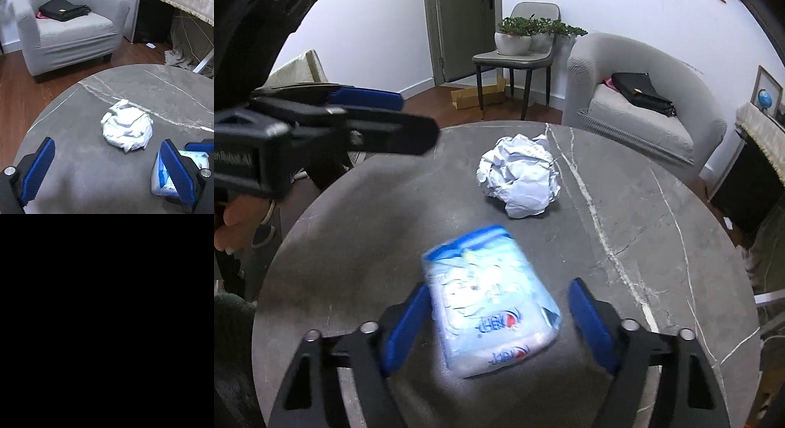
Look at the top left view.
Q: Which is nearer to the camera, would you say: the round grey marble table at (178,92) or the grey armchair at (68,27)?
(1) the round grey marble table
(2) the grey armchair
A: 1
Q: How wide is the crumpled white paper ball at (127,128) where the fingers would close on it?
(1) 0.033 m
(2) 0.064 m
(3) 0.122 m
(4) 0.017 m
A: 2
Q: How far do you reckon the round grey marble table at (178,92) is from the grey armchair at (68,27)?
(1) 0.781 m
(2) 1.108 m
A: 1
